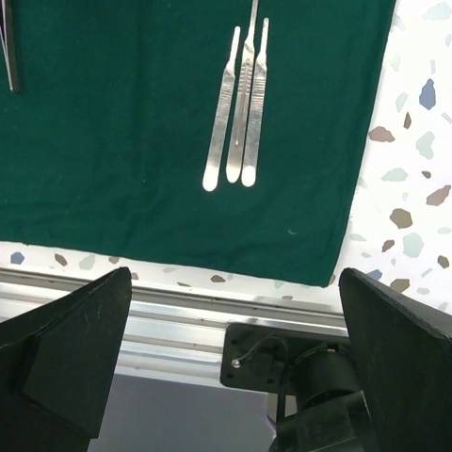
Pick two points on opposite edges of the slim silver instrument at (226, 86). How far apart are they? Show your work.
Physical size ≈ 12.6 cm
Opposite edges: (208, 191), (237, 26)
Size in the image = √((237 - 208)² + (191 - 26)²) = 168 px
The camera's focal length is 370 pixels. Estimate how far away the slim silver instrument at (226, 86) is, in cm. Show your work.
Distance from the camera = focal length × physical size / size in the image = 370 × 12.6 / 168 = 27.8 cm
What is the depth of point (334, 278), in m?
0.34
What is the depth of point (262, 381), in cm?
36.9
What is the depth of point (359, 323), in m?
0.13
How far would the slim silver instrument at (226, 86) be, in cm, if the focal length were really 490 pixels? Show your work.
Distance from the camera = focal length × physical size / size in the image = 490 × 12.6 / 168 = 36.8 cm
